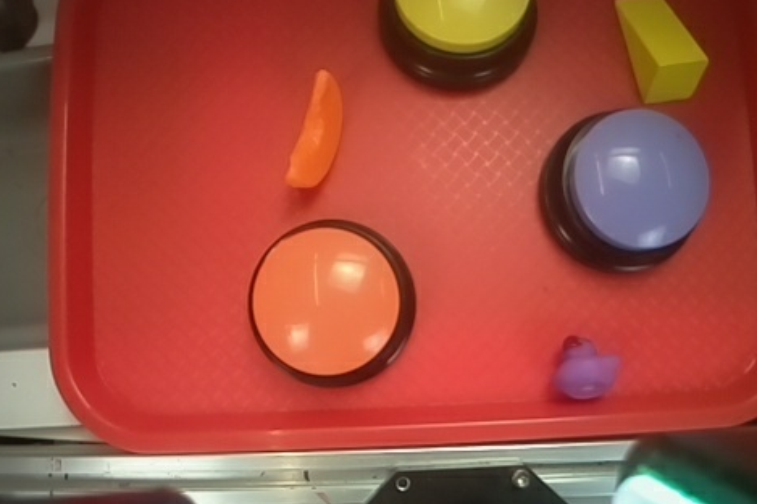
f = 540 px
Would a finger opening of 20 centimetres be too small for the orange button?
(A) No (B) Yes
(A)
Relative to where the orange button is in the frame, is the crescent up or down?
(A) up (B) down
(A)
